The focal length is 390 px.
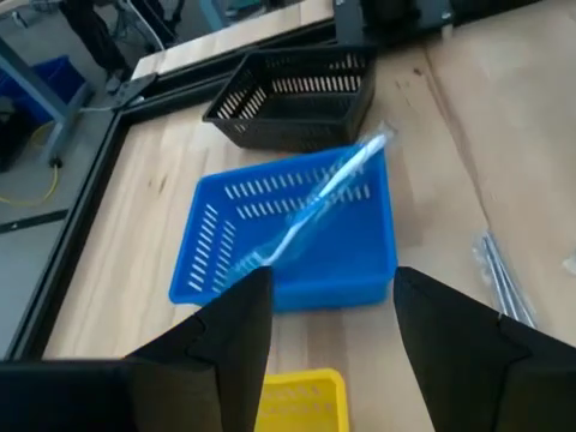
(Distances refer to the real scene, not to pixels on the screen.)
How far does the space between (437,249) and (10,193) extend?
8.751ft

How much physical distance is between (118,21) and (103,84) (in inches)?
20.04

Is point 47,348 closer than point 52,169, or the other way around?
point 47,348

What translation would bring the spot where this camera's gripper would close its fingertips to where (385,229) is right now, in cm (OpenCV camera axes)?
(4.7, -1.1, 13.0)

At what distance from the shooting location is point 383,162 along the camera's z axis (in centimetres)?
27.2

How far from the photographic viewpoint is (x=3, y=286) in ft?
5.96

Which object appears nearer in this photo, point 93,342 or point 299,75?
point 93,342

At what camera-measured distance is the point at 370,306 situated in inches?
10.71

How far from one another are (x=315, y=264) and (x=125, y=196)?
0.850 ft

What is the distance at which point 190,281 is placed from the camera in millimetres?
283

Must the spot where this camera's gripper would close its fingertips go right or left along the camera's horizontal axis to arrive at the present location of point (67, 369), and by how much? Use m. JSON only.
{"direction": "left", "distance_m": 0.034}

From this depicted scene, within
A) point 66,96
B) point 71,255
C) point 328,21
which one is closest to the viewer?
point 71,255

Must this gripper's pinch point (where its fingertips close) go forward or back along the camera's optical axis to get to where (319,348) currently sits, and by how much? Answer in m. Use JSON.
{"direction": "forward", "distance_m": 0.158}

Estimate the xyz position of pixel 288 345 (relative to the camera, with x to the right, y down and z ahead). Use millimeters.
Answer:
(1, 92, 276)

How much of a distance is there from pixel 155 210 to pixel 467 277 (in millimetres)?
309

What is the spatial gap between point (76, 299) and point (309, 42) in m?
0.40

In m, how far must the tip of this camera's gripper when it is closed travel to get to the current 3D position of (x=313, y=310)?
0.18

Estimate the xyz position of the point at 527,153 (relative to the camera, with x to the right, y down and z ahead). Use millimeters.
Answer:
(190, -50, 300)

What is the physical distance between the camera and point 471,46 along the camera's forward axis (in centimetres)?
39.9

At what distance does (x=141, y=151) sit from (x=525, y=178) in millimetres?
422

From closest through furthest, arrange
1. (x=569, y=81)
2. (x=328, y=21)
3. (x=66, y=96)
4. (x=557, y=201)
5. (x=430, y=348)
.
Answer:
(x=430, y=348), (x=557, y=201), (x=569, y=81), (x=328, y=21), (x=66, y=96)

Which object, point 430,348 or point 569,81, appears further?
point 569,81

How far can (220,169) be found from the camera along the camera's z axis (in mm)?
419

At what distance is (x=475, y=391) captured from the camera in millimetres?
64

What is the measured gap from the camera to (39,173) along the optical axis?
2.34m

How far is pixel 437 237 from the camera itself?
0.936 ft

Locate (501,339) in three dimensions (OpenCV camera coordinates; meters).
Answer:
(0.035, 0.020, 0.063)
